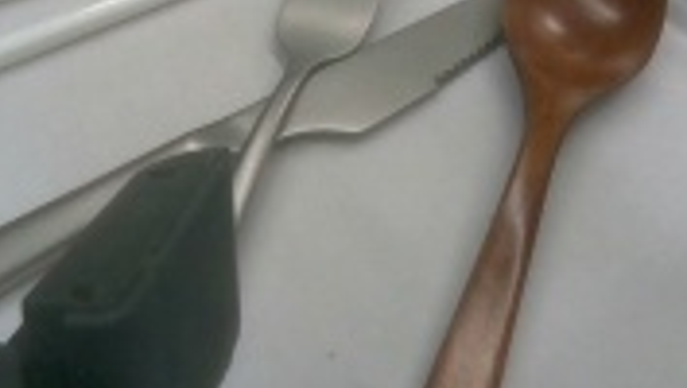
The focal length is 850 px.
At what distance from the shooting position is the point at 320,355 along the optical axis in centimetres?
17.2

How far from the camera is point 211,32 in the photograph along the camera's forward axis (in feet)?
0.708

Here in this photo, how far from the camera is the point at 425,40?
0.213 metres

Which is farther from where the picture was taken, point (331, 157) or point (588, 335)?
point (331, 157)

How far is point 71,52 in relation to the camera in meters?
0.211

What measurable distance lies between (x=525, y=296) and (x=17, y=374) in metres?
0.129

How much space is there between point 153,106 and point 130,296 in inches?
5.43

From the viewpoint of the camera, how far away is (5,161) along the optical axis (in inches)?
7.62

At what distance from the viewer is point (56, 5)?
219 mm

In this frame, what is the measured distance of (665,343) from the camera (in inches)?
6.90

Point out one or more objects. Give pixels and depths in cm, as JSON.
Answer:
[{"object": "brown wooden spoon", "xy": [514, 207], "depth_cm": 17.9}]

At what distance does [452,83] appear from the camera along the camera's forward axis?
20.9 cm

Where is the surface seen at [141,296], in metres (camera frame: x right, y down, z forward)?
(-0.016, 0.008, 0.072)

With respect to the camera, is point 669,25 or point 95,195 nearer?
point 95,195

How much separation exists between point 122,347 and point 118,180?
123 millimetres

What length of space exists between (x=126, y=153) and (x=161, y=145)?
0.033 ft

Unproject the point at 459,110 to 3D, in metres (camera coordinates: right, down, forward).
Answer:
(0.029, -0.021, 0.205)

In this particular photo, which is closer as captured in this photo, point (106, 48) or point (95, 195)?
point (95, 195)
